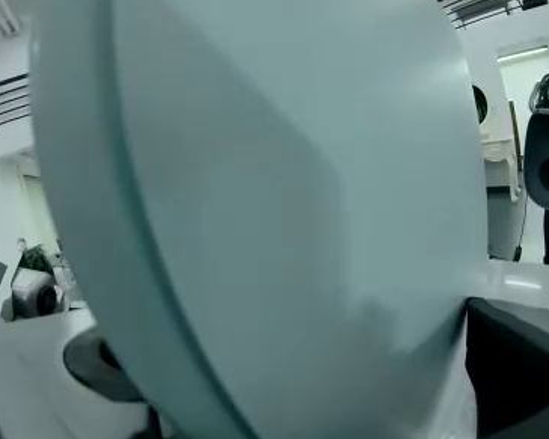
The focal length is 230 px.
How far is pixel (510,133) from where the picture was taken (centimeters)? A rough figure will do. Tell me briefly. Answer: Pixel (510,133) has a depth from the camera of 175 cm.
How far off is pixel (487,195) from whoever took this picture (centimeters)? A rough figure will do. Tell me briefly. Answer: Pixel (487,195) appears at a camera distance of 220 cm.
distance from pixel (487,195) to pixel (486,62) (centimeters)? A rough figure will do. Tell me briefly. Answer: A straight line from pixel (487,195) to pixel (486,62) would be 179 cm long.
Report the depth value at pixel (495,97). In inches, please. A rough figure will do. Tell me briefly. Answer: From the lens, pixel (495,97) is about 70 in away.
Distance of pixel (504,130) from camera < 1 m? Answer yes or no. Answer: no
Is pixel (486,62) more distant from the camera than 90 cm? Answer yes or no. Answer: yes
